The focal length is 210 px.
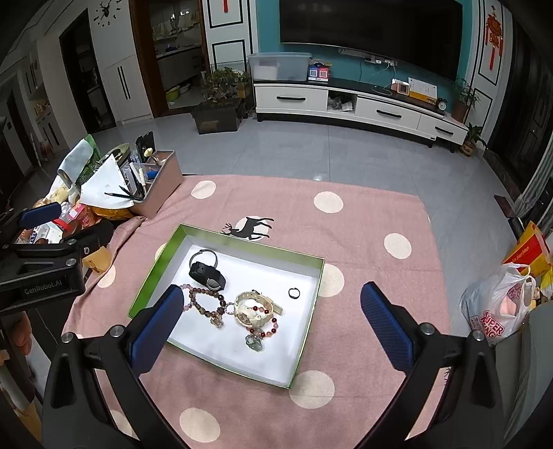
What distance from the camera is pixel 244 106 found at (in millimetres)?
1713

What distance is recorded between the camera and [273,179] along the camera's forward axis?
557 mm

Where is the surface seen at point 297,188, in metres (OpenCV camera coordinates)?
(0.060, -0.091, 0.535)

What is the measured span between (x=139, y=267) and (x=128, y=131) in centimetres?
256.1

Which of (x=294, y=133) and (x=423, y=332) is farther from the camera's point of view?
(x=294, y=133)

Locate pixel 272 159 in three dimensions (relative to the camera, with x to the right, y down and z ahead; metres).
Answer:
(-0.006, -0.430, 1.374)

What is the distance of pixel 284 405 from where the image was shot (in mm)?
242

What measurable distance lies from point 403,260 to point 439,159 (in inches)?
68.60

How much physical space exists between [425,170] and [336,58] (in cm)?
122.5

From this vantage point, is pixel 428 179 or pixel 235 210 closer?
pixel 235 210

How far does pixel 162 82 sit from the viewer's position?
7.072 feet

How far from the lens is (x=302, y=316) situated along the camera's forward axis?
0.338 m

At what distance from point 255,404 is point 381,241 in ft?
1.330

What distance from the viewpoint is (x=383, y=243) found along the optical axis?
1.389ft

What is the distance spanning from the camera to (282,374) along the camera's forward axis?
0.276m

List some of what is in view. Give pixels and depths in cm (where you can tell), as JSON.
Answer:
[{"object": "brown bead bracelet", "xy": [202, 304]}, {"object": "green pendant", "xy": [254, 343], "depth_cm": 30.3}, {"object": "cream watch", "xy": [251, 309]}, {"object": "black watch", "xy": [206, 275], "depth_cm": 33.8}, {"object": "white plastic bag", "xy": [501, 311]}, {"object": "small black ring", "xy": [294, 293]}]

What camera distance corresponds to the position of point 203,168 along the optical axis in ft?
4.461

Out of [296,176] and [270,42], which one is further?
[270,42]
